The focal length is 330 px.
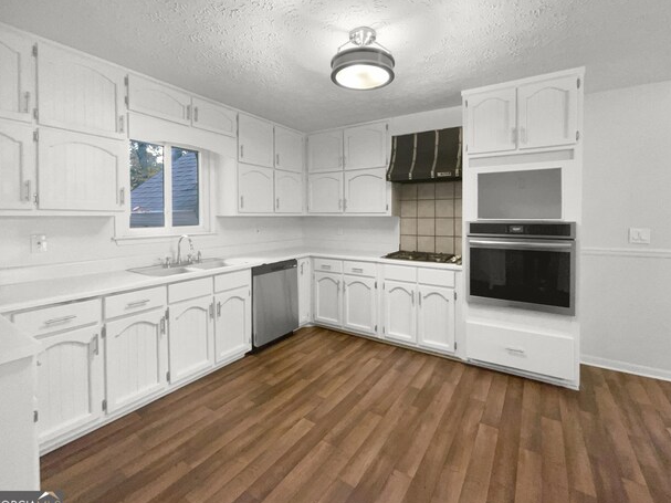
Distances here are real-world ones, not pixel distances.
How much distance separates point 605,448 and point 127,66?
13.0ft

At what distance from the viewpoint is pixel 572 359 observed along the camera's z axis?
253cm

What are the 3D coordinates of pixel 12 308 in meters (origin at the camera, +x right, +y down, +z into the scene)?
(-1.62, 0.29, 1.68)

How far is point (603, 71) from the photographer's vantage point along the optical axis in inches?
98.2

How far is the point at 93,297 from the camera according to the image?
6.62 feet

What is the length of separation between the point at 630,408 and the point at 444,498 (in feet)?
5.61

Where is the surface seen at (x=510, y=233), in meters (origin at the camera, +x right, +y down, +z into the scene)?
(1.41, -0.14, 2.69)

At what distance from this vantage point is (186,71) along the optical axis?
250 centimetres

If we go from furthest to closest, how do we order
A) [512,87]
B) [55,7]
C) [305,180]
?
[305,180] → [512,87] → [55,7]

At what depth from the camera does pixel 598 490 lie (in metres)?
1.62

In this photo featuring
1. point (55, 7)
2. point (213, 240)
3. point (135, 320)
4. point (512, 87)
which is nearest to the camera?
point (55, 7)

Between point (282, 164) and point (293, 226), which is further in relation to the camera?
point (293, 226)

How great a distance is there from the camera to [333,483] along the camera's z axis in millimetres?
1666

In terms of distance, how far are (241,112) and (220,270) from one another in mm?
1680

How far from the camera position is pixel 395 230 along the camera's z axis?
398 cm

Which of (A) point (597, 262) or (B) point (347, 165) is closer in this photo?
(A) point (597, 262)

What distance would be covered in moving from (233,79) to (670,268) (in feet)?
12.6

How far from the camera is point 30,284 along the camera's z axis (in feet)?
6.95

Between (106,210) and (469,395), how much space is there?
9.73ft

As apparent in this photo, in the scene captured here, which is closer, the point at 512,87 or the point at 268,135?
the point at 512,87

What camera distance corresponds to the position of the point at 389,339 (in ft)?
11.5

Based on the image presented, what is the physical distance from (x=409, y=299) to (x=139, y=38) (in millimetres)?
2922

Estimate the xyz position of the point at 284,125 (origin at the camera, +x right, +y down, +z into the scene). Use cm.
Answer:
(-60, -150, 396)
